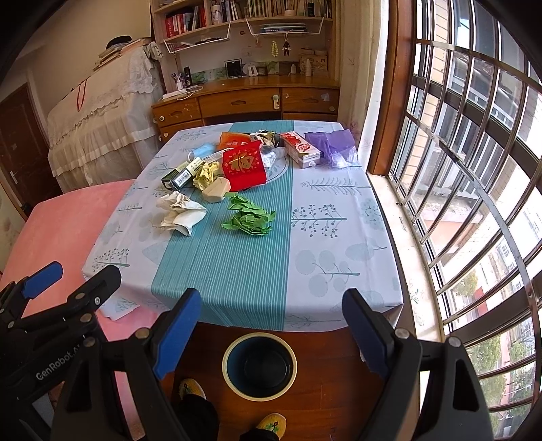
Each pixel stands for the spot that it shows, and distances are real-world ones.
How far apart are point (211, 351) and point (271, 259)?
71.3 cm

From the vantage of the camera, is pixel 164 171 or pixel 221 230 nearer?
pixel 221 230

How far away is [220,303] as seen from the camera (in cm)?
28.9

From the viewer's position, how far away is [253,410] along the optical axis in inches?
24.33

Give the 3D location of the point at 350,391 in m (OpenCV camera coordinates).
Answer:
(0.334, 0.665, 0.641)

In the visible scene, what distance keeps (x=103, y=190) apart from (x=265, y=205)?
2.883 ft

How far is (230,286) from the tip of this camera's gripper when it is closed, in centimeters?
18.8

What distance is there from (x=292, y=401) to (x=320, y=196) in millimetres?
790

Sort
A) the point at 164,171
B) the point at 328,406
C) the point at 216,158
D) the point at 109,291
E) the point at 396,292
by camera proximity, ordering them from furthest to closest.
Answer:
the point at 328,406 > the point at 164,171 > the point at 216,158 > the point at 396,292 > the point at 109,291

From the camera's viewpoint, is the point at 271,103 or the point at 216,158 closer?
the point at 216,158

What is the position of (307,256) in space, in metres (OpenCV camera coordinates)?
(0.057, 0.037, 0.326)

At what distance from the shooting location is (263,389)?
25.24 inches

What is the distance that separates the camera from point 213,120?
43.19 inches

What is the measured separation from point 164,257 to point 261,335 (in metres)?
0.438

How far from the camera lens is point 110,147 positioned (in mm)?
1068

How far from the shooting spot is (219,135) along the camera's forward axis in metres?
0.632

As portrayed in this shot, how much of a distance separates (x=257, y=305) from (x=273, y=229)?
138 mm

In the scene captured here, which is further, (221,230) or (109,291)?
(221,230)

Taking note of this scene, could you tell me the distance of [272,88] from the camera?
0.928 m

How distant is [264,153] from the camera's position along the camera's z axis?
1.512 ft

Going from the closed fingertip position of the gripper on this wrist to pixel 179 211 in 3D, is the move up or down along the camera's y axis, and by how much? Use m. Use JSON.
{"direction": "up", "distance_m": 0.078}

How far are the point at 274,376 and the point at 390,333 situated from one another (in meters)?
0.846

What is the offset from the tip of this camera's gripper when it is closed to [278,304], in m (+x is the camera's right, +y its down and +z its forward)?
(0.008, 0.063, 0.152)

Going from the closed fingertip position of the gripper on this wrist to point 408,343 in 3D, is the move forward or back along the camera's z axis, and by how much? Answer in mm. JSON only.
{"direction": "back", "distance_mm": 67}

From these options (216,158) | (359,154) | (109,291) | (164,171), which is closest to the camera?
(109,291)

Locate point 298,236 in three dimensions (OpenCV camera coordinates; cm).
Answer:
(4.5, 0.4, 35.3)

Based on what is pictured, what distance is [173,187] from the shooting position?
0.423 metres
